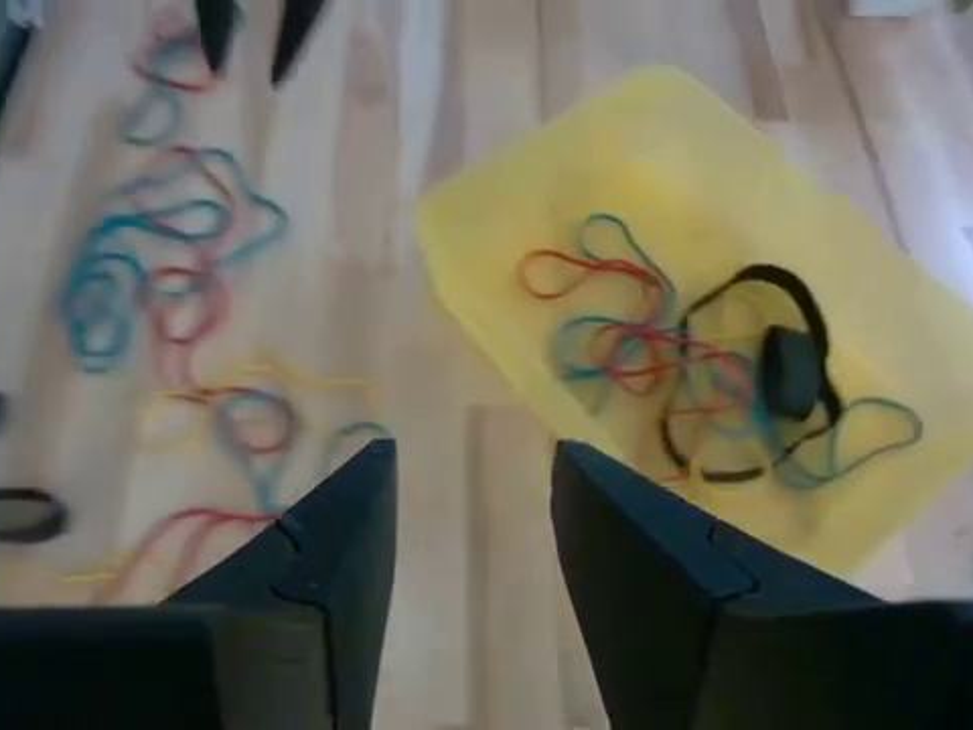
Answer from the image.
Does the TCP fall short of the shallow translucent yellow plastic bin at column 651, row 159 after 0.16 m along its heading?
Yes.
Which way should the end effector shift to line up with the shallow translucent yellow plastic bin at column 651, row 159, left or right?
right
